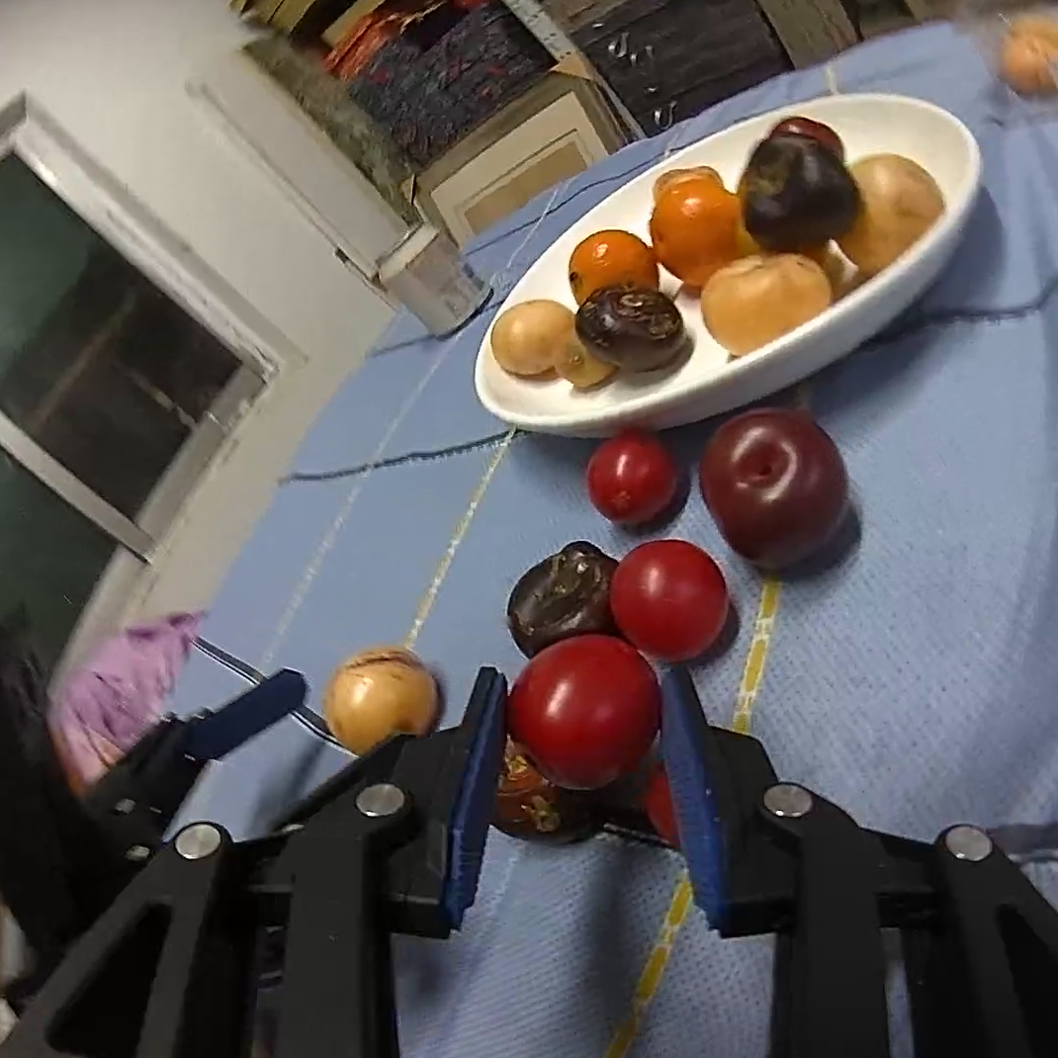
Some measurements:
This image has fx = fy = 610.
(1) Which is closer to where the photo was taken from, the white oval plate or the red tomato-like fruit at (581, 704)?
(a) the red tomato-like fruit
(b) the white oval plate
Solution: (a) the red tomato-like fruit
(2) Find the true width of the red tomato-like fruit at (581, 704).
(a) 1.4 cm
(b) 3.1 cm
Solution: (b) 3.1 cm
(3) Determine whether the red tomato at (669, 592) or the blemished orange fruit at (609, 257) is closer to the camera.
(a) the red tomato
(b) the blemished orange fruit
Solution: (a) the red tomato
